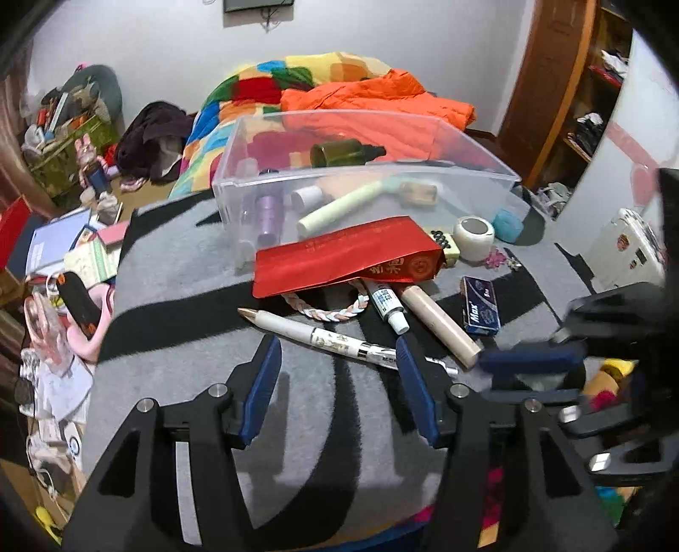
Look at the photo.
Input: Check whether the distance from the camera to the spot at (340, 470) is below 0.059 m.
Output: no
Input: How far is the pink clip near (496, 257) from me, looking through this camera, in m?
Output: It's about 0.213 m away.
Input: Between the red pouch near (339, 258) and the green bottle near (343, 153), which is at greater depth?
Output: My answer is the green bottle.
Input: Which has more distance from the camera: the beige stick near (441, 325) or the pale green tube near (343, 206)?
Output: The farther one is the pale green tube.
